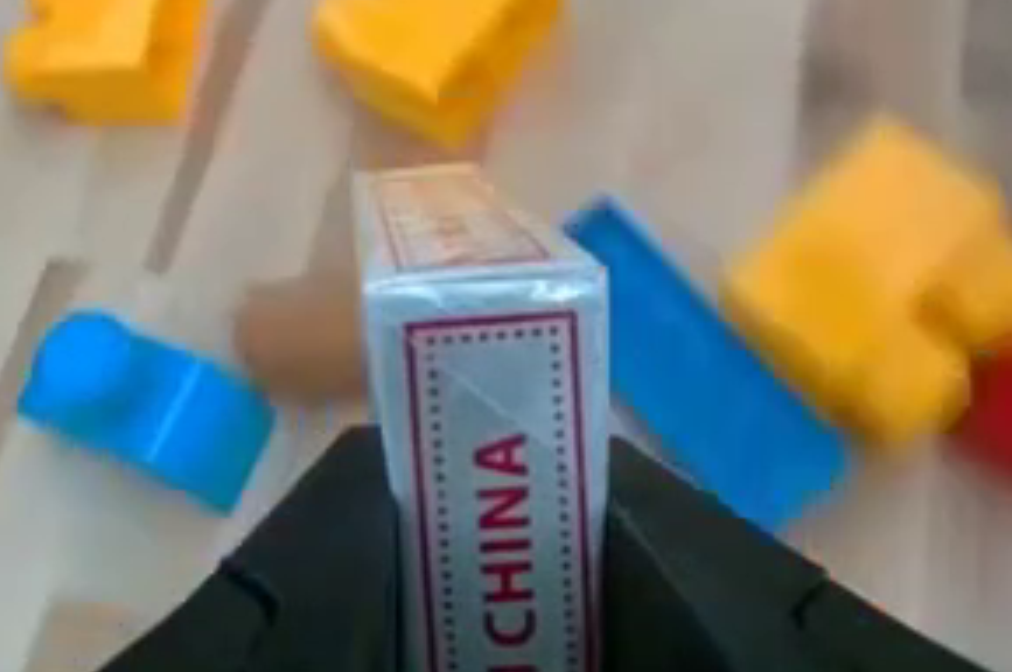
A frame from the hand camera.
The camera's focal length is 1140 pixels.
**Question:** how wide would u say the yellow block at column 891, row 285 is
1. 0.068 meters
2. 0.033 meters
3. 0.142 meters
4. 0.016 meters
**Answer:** 1

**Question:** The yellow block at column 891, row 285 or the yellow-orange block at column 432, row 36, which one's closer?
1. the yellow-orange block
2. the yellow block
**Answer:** 2

